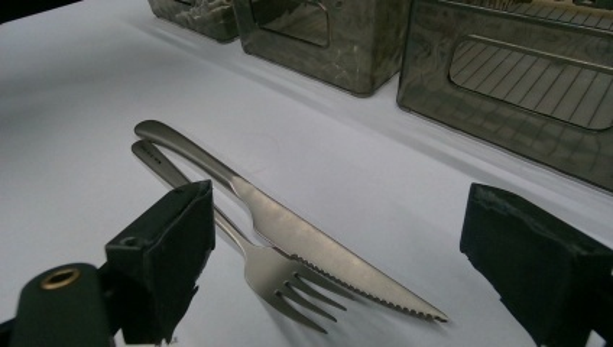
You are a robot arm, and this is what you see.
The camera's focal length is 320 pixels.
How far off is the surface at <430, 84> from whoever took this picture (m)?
0.199 m.

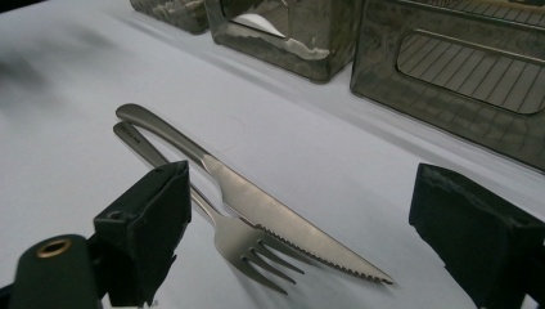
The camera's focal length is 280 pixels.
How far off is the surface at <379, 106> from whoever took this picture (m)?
0.214 m.

